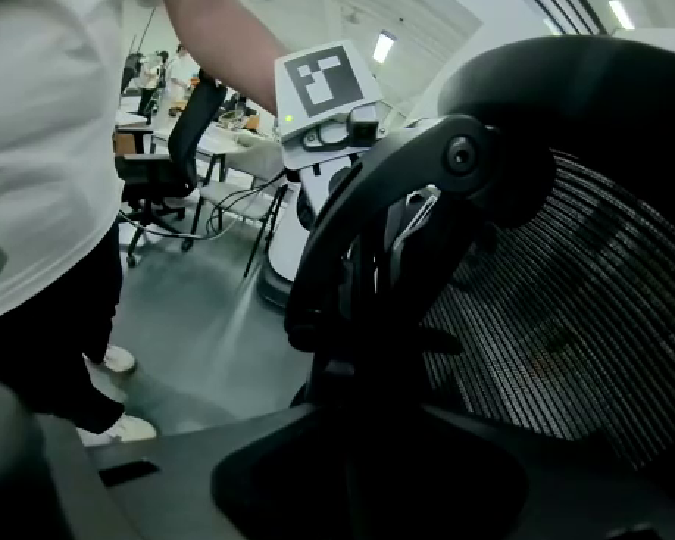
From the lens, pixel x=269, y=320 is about 124 centimetres away.
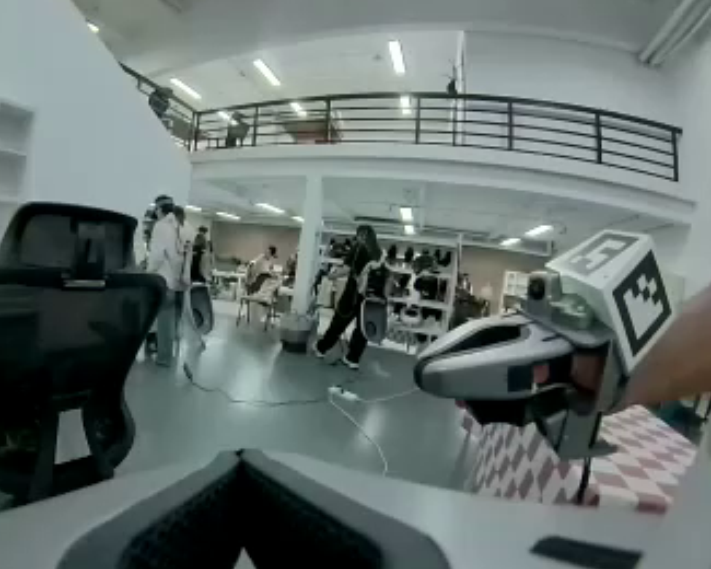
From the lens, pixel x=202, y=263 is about 270 centimetres away.
